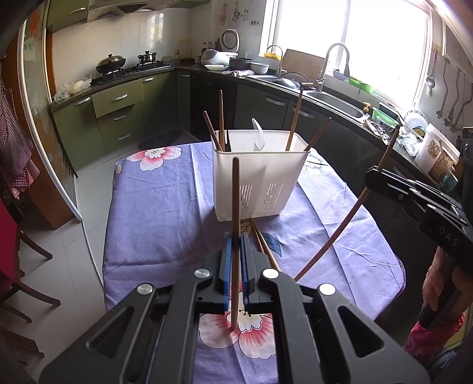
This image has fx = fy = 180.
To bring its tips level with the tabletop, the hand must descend 6 inches.
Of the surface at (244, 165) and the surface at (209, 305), the surface at (244, 165) is lower.
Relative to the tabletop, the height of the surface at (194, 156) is 0 inches.
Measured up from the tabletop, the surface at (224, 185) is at 4 inches.
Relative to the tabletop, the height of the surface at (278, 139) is 6 inches.
